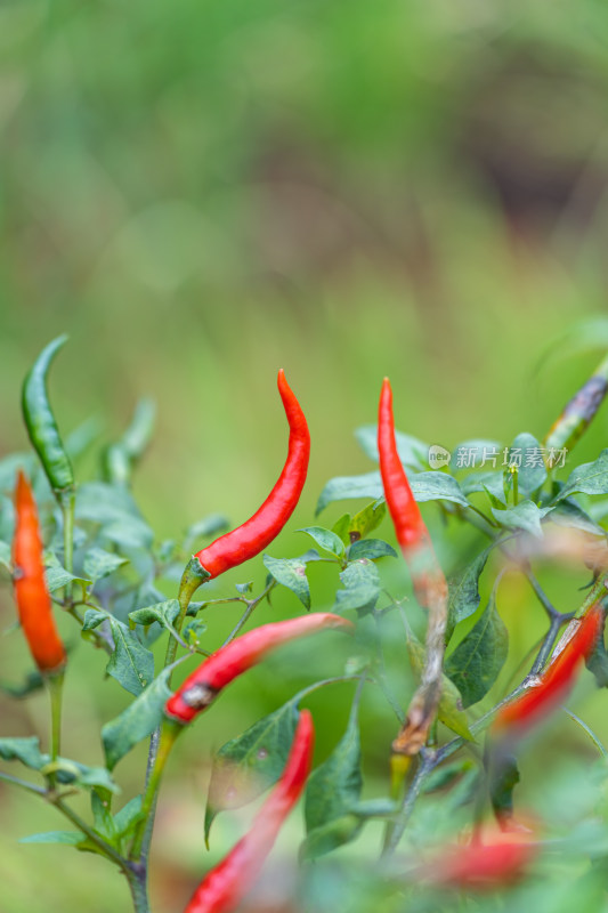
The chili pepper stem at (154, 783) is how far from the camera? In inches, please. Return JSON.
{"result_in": 10.8}
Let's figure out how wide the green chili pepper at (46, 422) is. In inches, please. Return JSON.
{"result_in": 0.3}
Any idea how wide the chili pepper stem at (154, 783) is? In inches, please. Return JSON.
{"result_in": 0.1}
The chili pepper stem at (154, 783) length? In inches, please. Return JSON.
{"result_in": 1.1}
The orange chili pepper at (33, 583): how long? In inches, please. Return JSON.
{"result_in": 1.5}
